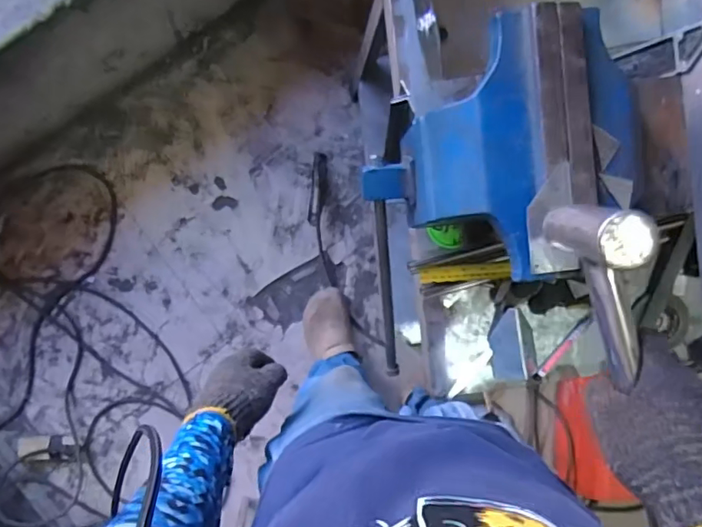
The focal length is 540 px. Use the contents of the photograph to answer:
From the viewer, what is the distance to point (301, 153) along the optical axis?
1.262 m

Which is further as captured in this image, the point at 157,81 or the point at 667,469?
the point at 157,81

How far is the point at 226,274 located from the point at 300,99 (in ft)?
1.456

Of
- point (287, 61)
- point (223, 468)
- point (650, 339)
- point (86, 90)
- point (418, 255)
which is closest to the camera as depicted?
point (650, 339)

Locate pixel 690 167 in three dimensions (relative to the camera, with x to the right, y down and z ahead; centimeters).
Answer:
(37.5, -10.6, 59.0)

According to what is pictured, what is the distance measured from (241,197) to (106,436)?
634 millimetres

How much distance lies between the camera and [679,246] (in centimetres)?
76.2

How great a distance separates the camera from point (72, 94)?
109.7cm

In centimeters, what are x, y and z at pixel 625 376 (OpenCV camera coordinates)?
(20.6, 8.4, 40.0)

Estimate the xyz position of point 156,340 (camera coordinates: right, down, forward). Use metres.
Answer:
(-0.451, 0.179, 1.255)

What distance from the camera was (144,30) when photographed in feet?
3.412

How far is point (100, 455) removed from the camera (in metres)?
1.246

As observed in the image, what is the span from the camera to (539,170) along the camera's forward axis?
514mm

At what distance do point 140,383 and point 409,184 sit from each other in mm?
911

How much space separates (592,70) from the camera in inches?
19.93

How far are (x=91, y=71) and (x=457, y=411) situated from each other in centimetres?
96.8

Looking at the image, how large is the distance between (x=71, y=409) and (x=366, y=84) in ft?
3.185

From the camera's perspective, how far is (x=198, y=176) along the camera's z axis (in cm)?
124.8

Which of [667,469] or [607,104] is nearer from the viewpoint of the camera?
[667,469]

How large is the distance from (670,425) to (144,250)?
1.132 m

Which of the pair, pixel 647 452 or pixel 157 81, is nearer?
pixel 647 452

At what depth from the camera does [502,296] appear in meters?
0.753

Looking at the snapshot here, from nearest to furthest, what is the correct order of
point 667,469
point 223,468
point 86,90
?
point 667,469
point 223,468
point 86,90
